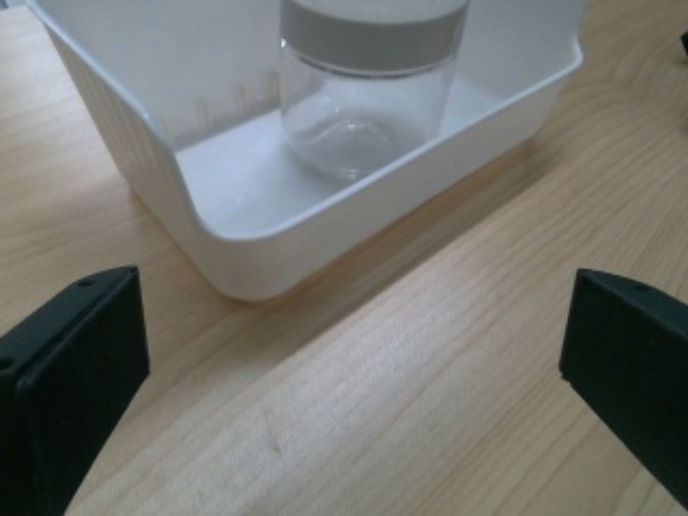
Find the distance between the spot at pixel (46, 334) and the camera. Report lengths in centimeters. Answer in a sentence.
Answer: The z-distance from the camera to the spot at pixel (46, 334) is 6.5 cm.
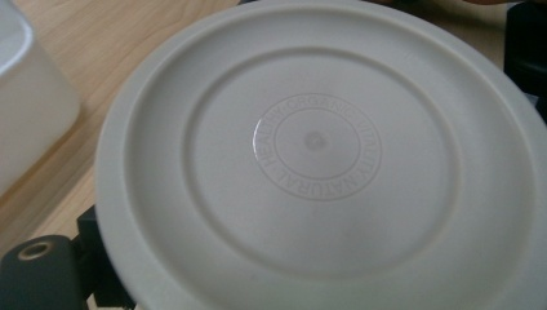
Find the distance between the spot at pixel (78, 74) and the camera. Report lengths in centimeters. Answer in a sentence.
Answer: The z-distance from the camera to the spot at pixel (78, 74) is 18.6 cm.
